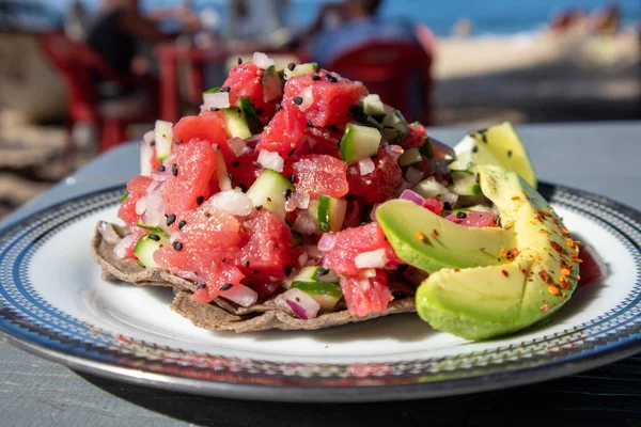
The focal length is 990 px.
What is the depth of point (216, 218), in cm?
36.4
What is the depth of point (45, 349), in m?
0.308
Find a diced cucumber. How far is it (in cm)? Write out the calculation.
Position in the image: (321, 293)
Endpoints: (292, 283), (340, 299)
Span in the image = √((340 − 292)² + (299 − 283)²) = 51 px
Actual span ≈ 1.8 cm
Distance from the camera = focal length × actual span / span in the image = 990 × 1.8 / 51 = 34.9 cm
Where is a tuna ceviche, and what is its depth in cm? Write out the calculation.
Position in the image: (335, 216)
Endpoints: (130, 186), (596, 263)
Span in the image = √((596 − 130)² + (263 − 186)²) = 472 px
Actual span ≈ 17.8 cm
Distance from the camera = focal length × actual span / span in the image = 990 × 17.8 / 472 = 37.3 cm
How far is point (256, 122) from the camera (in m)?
0.406
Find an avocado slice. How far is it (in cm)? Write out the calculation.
Position in the image: (510, 280)
Endpoints: (458, 335), (550, 209)
Span in the image = √((550 − 458)² + (335 − 209)²) = 156 px
Actual span ≈ 5.2 cm
Distance from the camera = focal length × actual span / span in the image = 990 × 5.2 / 156 = 33.0 cm
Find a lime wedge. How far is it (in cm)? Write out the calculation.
Position in the image: (495, 152)
Endpoints: (456, 145), (529, 159)
Span in the image = √((529 − 456)² + (159 − 145)²) = 74 px
Actual span ≈ 3.5 cm
Distance from the camera = focal length × actual span / span in the image = 990 × 3.5 / 74 = 46.8 cm
